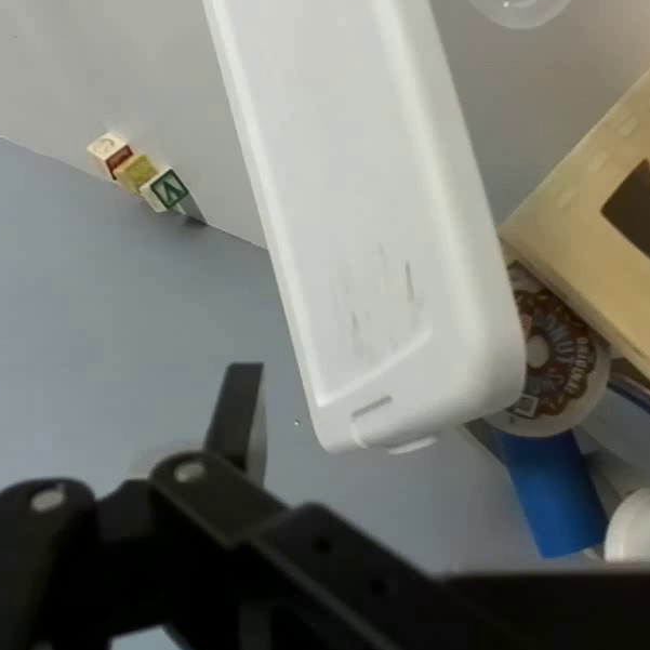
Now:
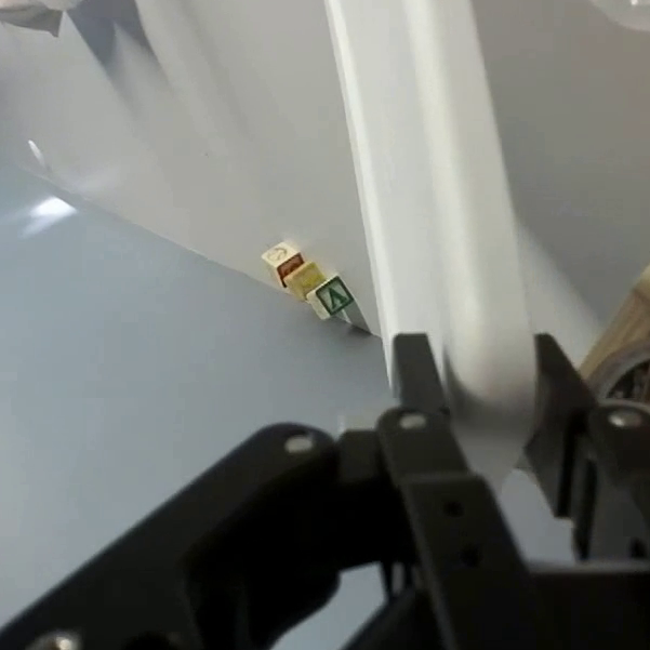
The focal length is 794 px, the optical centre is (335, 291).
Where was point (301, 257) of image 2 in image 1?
[129, 149]
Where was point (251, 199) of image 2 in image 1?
[66, 85]
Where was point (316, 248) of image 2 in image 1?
[144, 140]
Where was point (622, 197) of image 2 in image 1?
hidden
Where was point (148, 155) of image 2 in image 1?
out of view
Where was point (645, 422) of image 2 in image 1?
on the gripper
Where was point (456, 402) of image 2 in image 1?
moved
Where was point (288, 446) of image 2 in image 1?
on the gripper
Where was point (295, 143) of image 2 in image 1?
[120, 33]
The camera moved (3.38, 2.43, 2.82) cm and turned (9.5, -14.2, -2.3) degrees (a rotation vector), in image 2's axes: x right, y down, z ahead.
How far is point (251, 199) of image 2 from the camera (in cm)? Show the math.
Same point in image 1: (66, 85)
Lens distortion: small
With the camera's turn undone = (66, 85) rotated by (-9.5, 14.2, 2.3) degrees = (282, 222)
Shift in x = 282 − 251 = 31 px
Pixels from centre = 282 − 335 = -53 px
Depth = (focal length × move right − pixels from centre × move ahead) / shift = (794 × 3.38 − (-53) × 2.82) / 31 = (2683.72 − (-149.46)) / 31 = 2833.18 / 31 = 91.4 cm
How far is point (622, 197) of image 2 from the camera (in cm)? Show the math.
Same point in image 1: hidden, so can't triangulate
Estimated depth ≈ 39.8 cm
